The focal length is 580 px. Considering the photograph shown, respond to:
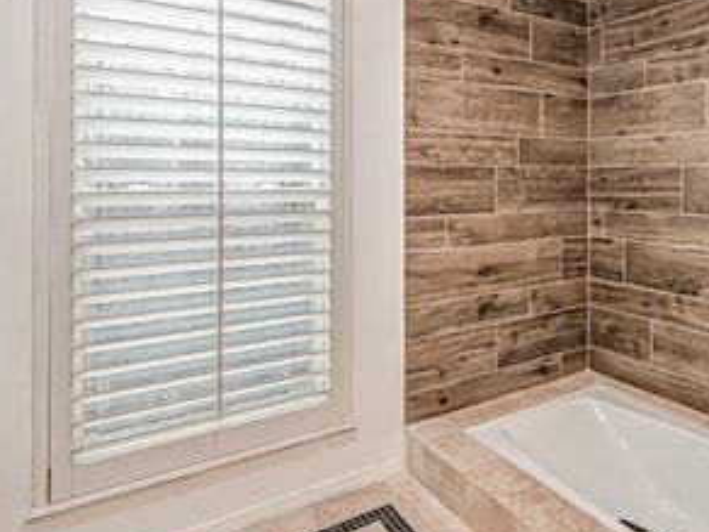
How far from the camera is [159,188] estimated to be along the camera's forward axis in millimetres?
2134

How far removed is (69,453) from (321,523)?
86 centimetres

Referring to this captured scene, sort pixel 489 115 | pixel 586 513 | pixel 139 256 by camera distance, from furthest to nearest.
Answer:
pixel 489 115, pixel 139 256, pixel 586 513

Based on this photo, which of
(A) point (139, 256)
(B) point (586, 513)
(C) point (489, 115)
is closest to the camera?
(B) point (586, 513)

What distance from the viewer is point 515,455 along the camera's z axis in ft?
7.36

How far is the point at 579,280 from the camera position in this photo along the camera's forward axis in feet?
9.56

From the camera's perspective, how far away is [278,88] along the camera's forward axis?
224 centimetres

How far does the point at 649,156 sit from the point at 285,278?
1715 millimetres

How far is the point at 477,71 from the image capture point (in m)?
2.58

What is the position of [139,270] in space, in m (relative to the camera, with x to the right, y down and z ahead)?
(-0.64, 0.00, 2.15)

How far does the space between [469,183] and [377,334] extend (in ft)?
2.58

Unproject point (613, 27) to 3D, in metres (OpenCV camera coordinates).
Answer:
(1.30, -1.20, 2.64)

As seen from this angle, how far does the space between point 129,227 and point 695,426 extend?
2.27 metres

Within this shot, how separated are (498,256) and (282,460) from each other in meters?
1.24

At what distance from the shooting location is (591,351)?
298 centimetres

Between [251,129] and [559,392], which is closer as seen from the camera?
[251,129]

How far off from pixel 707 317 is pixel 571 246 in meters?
0.80

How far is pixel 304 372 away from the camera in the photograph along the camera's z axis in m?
2.41

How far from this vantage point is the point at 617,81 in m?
2.63

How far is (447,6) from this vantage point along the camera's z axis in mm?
2502

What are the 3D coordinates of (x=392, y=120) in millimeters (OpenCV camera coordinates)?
(183, -617, 2469)
